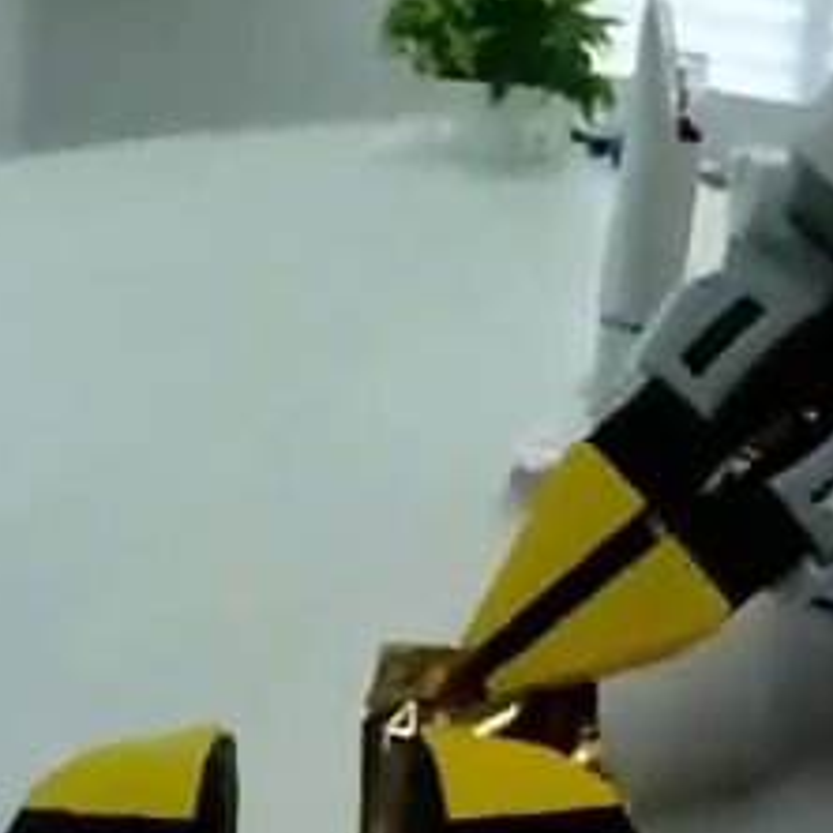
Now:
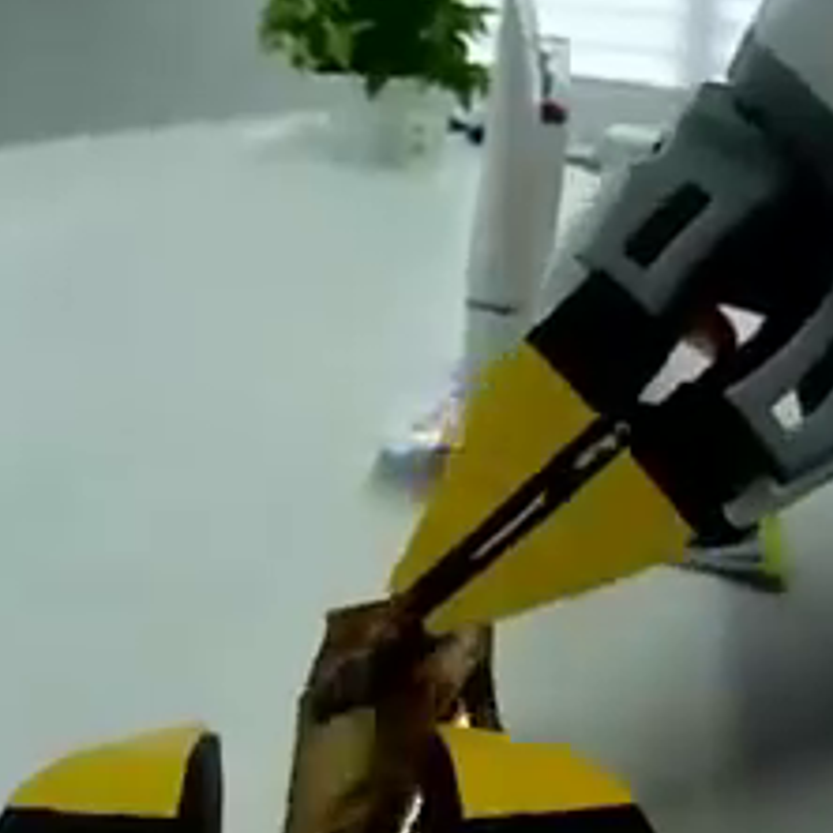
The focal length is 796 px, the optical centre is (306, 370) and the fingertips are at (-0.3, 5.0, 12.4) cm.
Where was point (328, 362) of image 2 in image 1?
[457, 376]
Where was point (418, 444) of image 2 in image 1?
[547, 462]
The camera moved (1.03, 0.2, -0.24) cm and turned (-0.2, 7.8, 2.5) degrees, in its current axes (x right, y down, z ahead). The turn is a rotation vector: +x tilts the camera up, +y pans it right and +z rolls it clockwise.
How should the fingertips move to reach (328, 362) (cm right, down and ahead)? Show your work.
In image 1: (457, 376)
Lens distortion: too large to triangulate
Depth by eye ≈ 38.7 cm
Right of the camera = (x - centre x) × depth / focal length = (328 - 306) × 38.7 / 796 = 1.1 cm
Down from the camera = (y - centre y) × depth / focal length = (362 - 370) × 38.7 / 796 = -0.4 cm
From the fingertips = (right, down, depth) - fingertips = (1.1, -0.4, 38.7) - (-0.3, 5.0, 12.4) = (1.4, -5.4, 26.3) cm
If I closed now, would that point be between the fingertips? no
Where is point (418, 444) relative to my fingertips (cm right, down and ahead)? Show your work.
In image 1: (547, 462)
Lens distortion: too large to triangulate
Depth by eye ≈ 29.5 cm
Right of the camera = (x - centre x) × depth / focal length = (418 - 306) × 29.5 / 796 = 4.2 cm
Down from the camera = (y - centre y) × depth / focal length = (444 - 370) × 29.5 / 796 = 2.7 cm
From the fingertips = (right, down, depth) - fingertips = (4.2, 2.7, 29.5) - (-0.3, 5.0, 12.4) = (4.5, -2.3, 17.1) cm
If I closed now, would that point be between the fingertips? no
